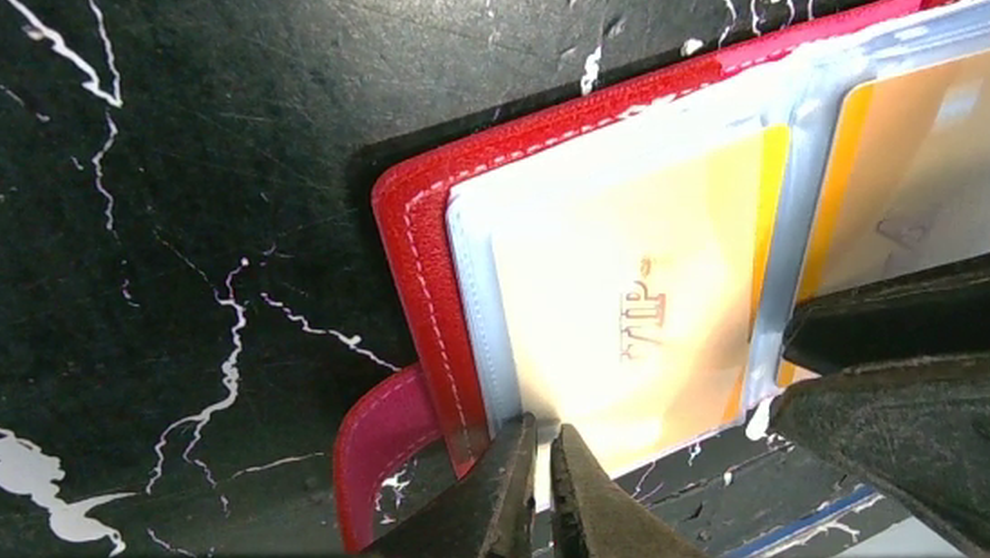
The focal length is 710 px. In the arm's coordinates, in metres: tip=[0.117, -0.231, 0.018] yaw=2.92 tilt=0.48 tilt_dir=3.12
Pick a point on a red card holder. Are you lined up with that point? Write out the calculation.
Red card holder: at (435, 401)
Going straight down, the gripper lands at: (526, 411)
Error right in the picture ≈ -0.020 m
Error up in the picture ≈ 0.020 m
Picture right, in the arm's axes = (cos(yaw), sin(yaw)) = (cos(2.92), sin(2.92)) = (-0.976, 0.220)
Picture up, in the arm's axes = (-sin(yaw), cos(yaw)) = (-0.220, -0.976)
Move = error right × picture right + error up × picture up = -0.020 × (-0.976, 0.220) + 0.020 × (-0.220, -0.976) = (0.015, -0.024) m
Target = tip + move = (0.117, -0.231) + (0.015, -0.024) = (0.132, -0.255) m
Length of the move = √(0.015² + (-0.024)²) = 0.028 m
Lined up (within 0.02 m)? 0.028 ≥ 0.02, so no
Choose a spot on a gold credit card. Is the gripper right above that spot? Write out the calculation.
Gold credit card: at (630, 278)
Going straight down, the gripper lands at: (526, 411)
Error right in the picture ≈ 0.017 m
Error up in the picture ≈ 0.038 m
Picture right, in the arm's axes = (cos(yaw), sin(yaw)) = (cos(2.92), sin(2.92)) = (-0.976, 0.220)
Picture up, in the arm's axes = (-sin(yaw), cos(yaw)) = (-0.220, -0.976)
Move = error right × picture right + error up × picture up = 0.017 × (-0.976, 0.220) + 0.038 × (-0.220, -0.976) = (-0.025, -0.033) m
Target = tip + move = (0.117, -0.231) + (-0.025, -0.033) = (0.092, -0.264) m
Length of the move = √((-0.025)² + (-0.033)²) = 0.041 m
Lined up (within 0.02 m)? 0.041 ≥ 0.02, so no
